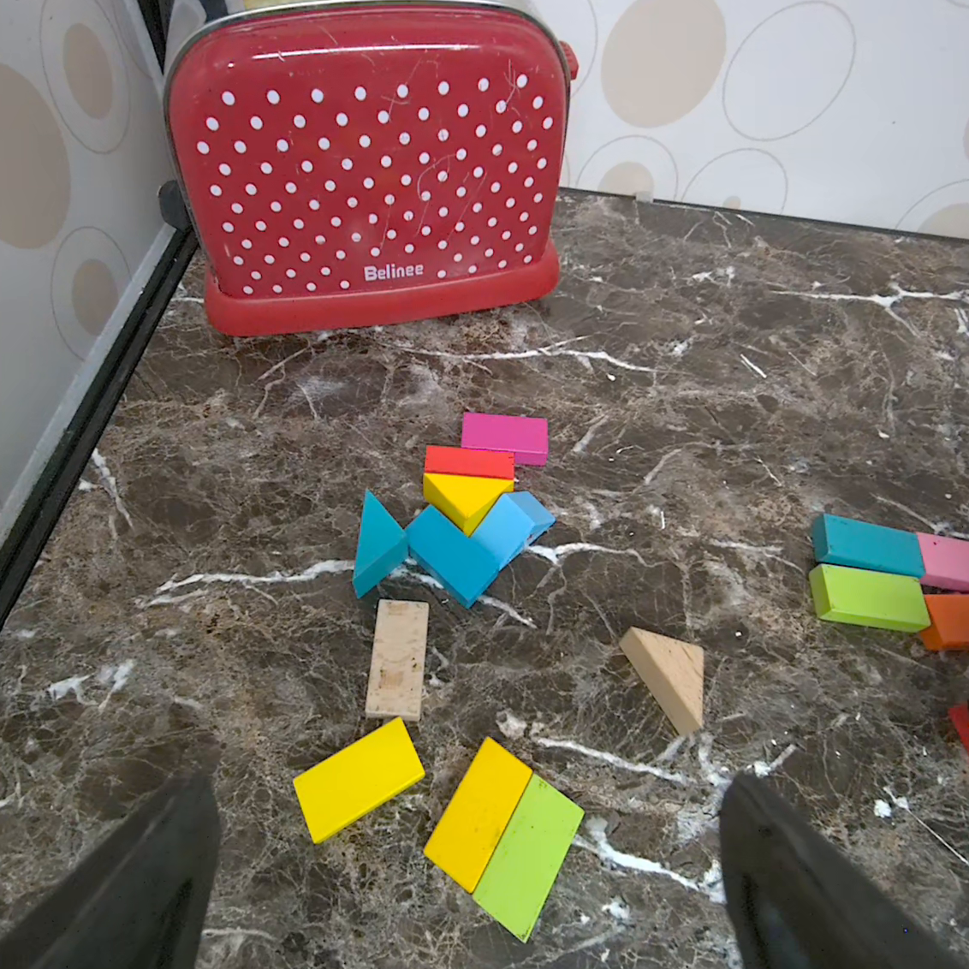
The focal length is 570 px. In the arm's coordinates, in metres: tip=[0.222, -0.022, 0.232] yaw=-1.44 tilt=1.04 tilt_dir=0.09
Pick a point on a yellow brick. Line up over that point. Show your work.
Yellow brick: pixel (476, 818)
Where the gripper would land: (433, 849)
Error right in the picture ≈ 0.021 m
Error up in the picture ≈ 0.012 m
Picture right, in the arm's axes = (cos(yaw), sin(yaw)) = (cos(-1.44), sin(-1.44)) = (0.130, -0.991)
Picture up, in the arm's axes = (-sin(yaw), cos(yaw)) = (0.991, 0.130)
Move = error right * picture right + error up * picture up = 0.021 * (0.130, -0.991) + 0.012 * (0.991, 0.130) = (0.015, -0.019) m
New position = tip + move = (0.222, -0.022) + (0.015, -0.019) = (0.237, -0.041) m
Length of the move = sqrt(0.015^2 + (-0.019)^2) = 0.024 m
Already lined up (within 0.02 m)? 0.024 >= 0.02, so no
